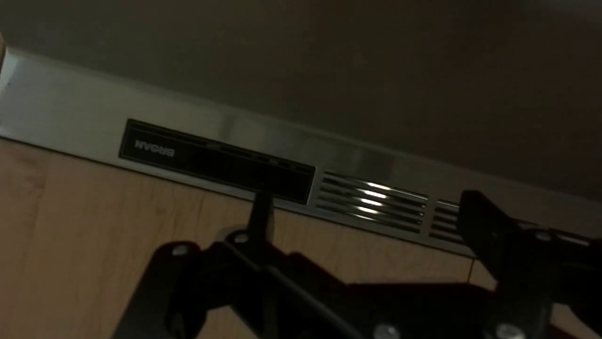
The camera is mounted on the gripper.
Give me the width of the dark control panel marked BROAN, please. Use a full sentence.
In reality, the dark control panel marked BROAN is 29 mm wide.
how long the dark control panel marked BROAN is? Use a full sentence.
The length of the dark control panel marked BROAN is about 145 mm.
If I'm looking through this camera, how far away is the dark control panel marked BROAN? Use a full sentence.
The estimated depth of the dark control panel marked BROAN from the camera is 258 mm.
